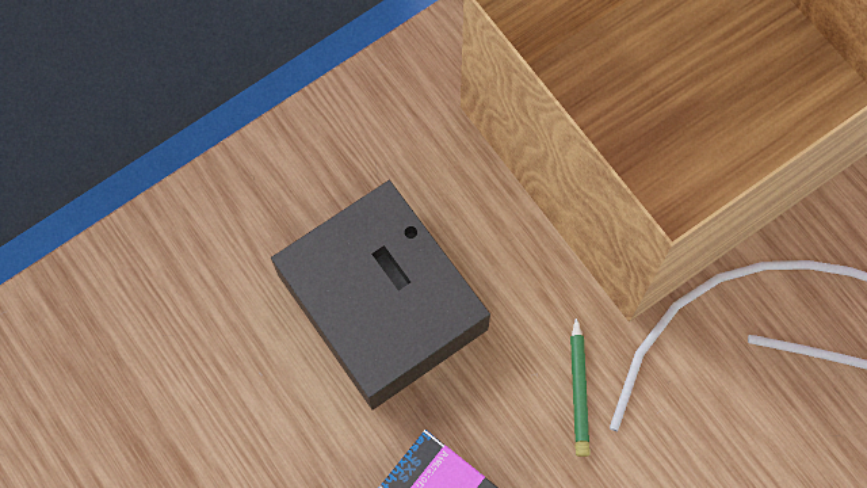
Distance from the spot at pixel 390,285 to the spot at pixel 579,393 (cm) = 13.7
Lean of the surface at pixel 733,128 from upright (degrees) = 90
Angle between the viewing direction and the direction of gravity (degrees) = 19
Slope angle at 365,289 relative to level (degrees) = 0
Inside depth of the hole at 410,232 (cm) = 1.3
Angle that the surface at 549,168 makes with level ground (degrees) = 90
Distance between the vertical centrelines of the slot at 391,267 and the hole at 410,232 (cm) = 2.6
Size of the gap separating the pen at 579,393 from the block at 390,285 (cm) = 5.3
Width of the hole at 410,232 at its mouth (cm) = 0.8
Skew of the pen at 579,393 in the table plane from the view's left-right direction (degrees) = 90
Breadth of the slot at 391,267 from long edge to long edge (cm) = 1.0
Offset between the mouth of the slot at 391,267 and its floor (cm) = 1.5
